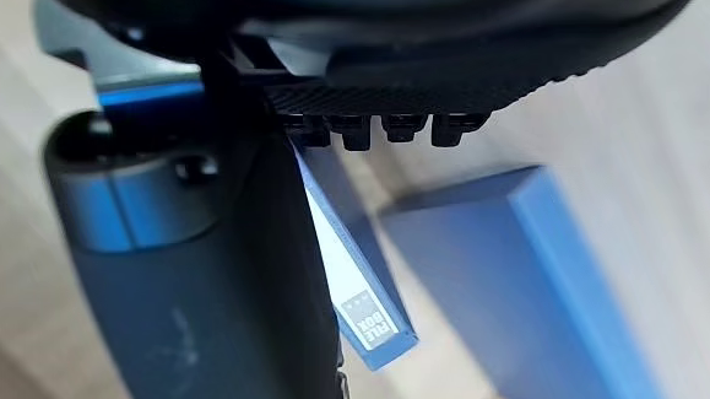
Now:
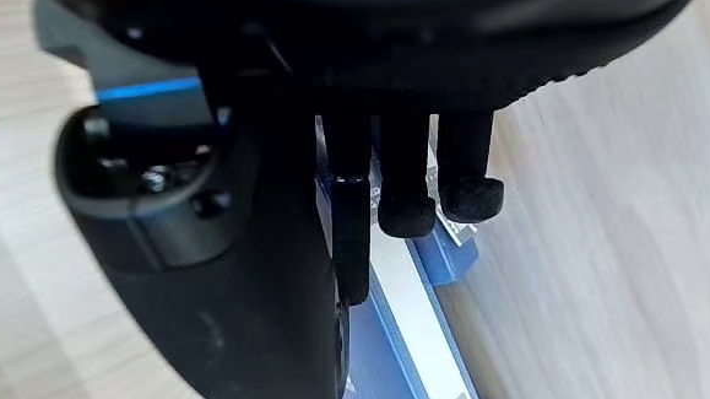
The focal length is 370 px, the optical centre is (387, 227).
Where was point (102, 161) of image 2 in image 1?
on the gripper
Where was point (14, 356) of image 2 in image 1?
hidden
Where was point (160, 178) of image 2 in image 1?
on the gripper
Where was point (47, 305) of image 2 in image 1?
hidden
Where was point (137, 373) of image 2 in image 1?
hidden
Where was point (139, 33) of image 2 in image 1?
on the gripper
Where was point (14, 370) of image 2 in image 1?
hidden
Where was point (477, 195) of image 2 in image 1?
moved
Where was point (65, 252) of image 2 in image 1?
hidden
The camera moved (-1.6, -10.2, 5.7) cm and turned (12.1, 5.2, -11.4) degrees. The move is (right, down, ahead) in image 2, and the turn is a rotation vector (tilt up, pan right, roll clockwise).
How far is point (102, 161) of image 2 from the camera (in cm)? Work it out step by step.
In image 1: it moves with the camera, so can't triangulate
Depth by eye ≈ 4.9 cm
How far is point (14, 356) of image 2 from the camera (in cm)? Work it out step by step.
In image 1: hidden, so can't triangulate
Depth by eye ≈ 26.9 cm
